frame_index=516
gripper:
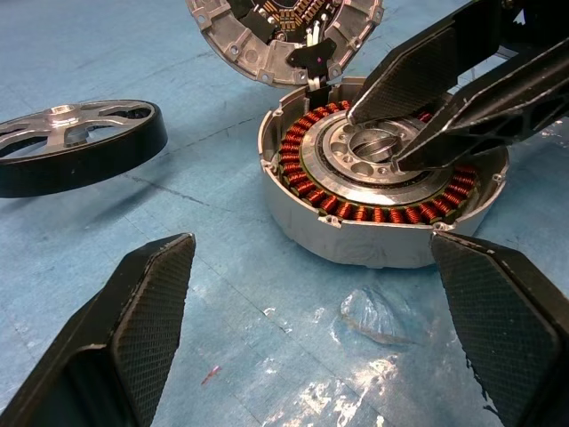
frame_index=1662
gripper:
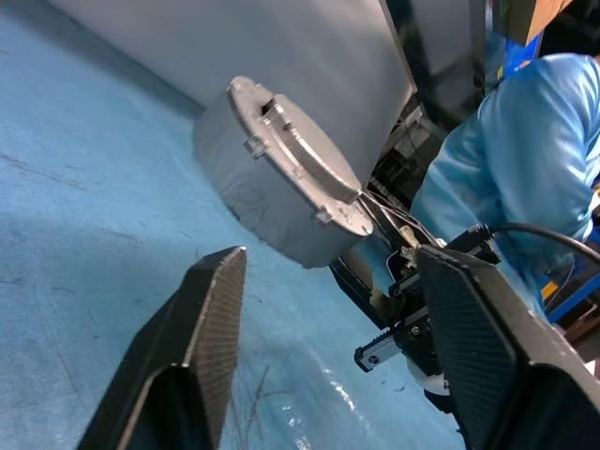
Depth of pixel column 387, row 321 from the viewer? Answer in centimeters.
20.5 cm
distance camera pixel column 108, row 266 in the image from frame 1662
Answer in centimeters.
20.2 cm
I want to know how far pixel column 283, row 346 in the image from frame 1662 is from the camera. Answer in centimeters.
26.1 cm
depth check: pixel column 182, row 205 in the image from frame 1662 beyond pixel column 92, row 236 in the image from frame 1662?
yes
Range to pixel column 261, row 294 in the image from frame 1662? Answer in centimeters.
29.5 cm
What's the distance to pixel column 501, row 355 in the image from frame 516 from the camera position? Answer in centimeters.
7.1 cm
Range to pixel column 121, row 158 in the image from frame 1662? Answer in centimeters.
31.0 cm
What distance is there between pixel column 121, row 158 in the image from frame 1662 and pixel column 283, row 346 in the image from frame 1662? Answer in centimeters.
20.6 cm
